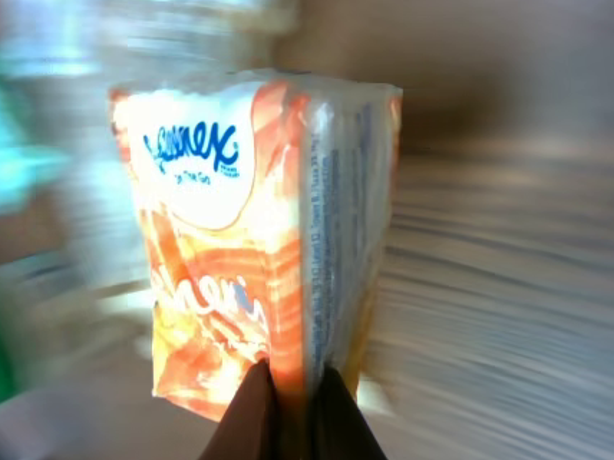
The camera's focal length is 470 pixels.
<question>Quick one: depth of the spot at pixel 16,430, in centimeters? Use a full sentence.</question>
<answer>In camera coordinates, the spot at pixel 16,430 has a depth of 50.2cm.</answer>
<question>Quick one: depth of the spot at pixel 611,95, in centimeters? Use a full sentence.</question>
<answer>In camera coordinates, the spot at pixel 611,95 has a depth of 10.1cm.</answer>
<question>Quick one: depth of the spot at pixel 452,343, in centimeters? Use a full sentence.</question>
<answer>In camera coordinates, the spot at pixel 452,343 has a depth of 14.8cm.</answer>
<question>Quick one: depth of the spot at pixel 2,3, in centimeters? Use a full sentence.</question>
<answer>In camera coordinates, the spot at pixel 2,3 has a depth of 22.6cm.</answer>
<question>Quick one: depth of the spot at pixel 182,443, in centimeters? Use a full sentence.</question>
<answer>In camera coordinates, the spot at pixel 182,443 has a depth of 28.2cm.</answer>
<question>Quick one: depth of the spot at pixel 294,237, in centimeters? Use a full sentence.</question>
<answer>In camera coordinates, the spot at pixel 294,237 has a depth of 7.3cm.</answer>
